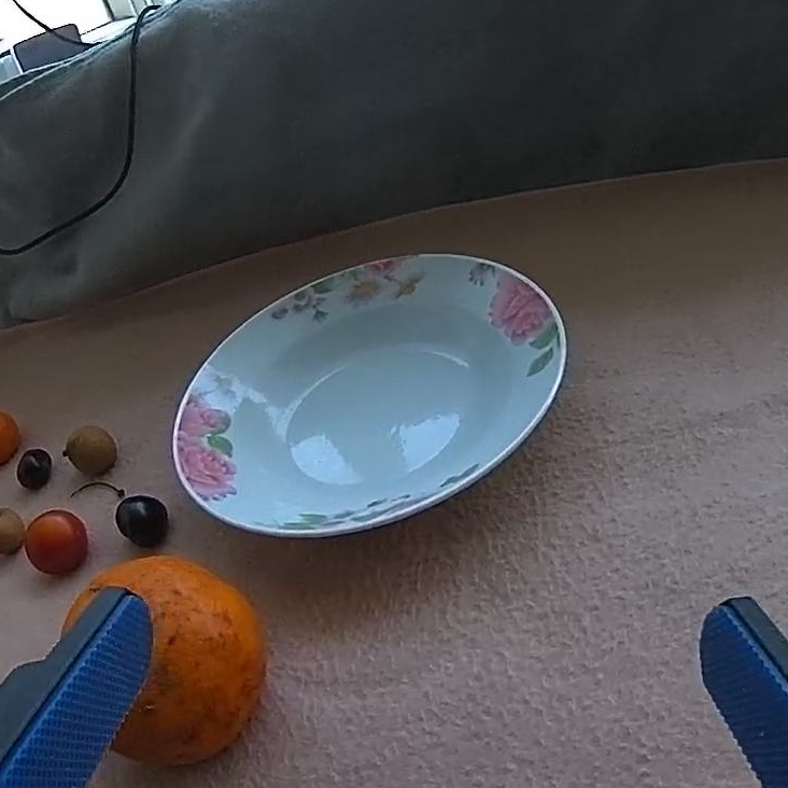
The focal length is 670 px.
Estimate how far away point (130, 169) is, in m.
0.390
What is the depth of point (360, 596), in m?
0.235
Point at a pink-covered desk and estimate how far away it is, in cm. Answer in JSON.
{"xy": [633, 484], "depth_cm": 23.9}
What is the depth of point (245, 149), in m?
0.371
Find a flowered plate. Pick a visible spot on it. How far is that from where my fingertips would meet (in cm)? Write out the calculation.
Where the fingertips would meet: at (427, 593), depth ≈ 12.9 cm
Flowered plate: at (531, 334), depth ≈ 28.4 cm
Ahead = object depth − fingertip depth = 28.4 − 12.9 = 15.5 cm
Right of the fingertips ≈ 4.6 cm
Down from the fingertips ≈ -7.0 cm
Total distance = √(ahead² + right² + down²) = √(15.5² + 4.6² + (-7.0)²) = 17.6 cm
